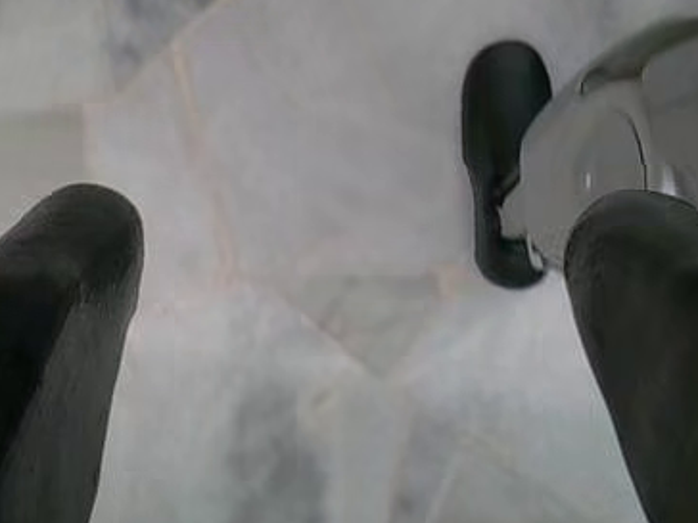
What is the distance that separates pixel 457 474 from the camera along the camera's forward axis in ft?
2.212

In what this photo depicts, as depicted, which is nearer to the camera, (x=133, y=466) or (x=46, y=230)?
(x=46, y=230)

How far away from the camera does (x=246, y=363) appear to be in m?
0.659

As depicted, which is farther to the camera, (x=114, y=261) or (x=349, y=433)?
(x=349, y=433)

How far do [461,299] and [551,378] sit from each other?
100 millimetres

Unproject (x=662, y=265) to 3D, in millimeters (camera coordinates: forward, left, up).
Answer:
(84, -33, 0)

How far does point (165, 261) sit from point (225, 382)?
4.54 inches

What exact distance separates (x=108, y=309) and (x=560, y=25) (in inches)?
22.54

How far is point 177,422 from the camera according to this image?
674 millimetres

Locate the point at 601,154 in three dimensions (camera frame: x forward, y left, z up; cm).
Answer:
(26.6, -8.6, 3.7)

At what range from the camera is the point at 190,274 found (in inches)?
25.33

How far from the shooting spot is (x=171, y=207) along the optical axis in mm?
629

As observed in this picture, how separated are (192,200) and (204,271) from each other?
6.1cm

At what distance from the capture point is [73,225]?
8.7 cm

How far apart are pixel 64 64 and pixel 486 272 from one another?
381mm

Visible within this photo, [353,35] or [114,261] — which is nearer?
[114,261]

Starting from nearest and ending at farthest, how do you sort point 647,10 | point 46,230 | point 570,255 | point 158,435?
point 46,230 → point 570,255 → point 647,10 → point 158,435

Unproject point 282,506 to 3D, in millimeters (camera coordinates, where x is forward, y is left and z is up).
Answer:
(684, 57, -211)

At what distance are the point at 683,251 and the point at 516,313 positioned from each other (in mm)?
570

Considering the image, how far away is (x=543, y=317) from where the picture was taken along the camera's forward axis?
644 millimetres

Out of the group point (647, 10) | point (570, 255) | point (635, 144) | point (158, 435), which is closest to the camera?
point (570, 255)

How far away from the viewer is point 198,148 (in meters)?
0.618

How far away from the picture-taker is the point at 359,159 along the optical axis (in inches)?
24.18
